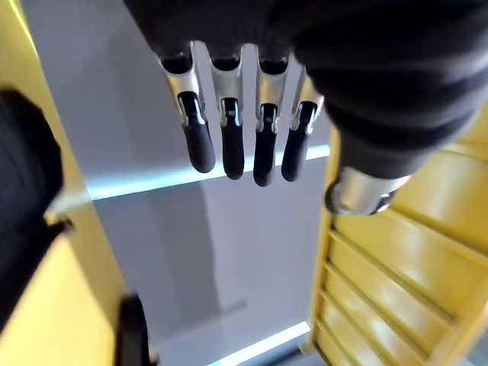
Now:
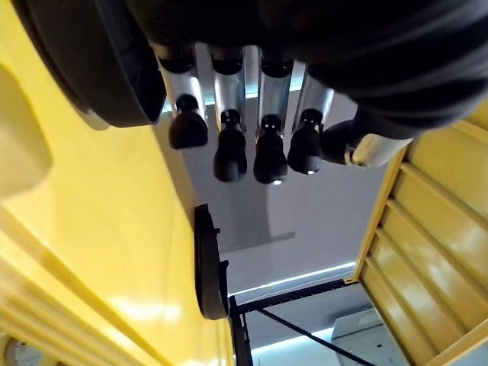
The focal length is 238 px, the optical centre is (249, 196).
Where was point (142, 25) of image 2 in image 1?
on the gripper
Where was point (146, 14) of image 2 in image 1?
on the gripper
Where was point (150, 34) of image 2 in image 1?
on the gripper
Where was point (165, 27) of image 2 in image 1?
on the gripper
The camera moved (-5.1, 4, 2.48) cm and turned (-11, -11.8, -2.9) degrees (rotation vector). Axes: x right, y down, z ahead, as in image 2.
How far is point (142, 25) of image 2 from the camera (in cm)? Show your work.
In image 1: it moves with the camera, so can't triangulate
Depth: about 6.8 cm
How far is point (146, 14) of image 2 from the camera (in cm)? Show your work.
In image 1: it moves with the camera, so can't triangulate
Depth: about 6.7 cm
